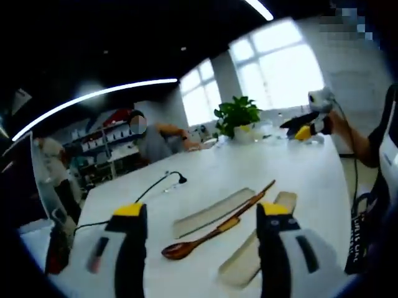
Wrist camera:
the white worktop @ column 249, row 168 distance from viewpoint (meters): 0.509
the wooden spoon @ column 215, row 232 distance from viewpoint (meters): 0.227
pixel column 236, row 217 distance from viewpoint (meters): 0.255
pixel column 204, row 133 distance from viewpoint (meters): 3.492
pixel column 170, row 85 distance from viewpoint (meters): 4.441
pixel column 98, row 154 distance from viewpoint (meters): 3.412
